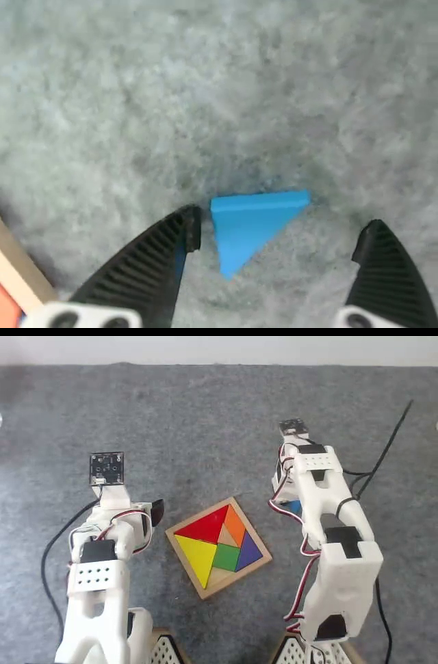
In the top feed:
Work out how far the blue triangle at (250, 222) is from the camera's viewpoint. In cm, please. 11.0 cm
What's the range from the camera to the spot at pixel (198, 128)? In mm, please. 105 mm
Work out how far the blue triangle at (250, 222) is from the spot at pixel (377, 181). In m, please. 0.048 m
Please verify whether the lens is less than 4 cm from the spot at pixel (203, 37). no
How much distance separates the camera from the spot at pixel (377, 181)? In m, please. 0.111 m
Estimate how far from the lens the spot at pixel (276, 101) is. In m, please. 0.102 m
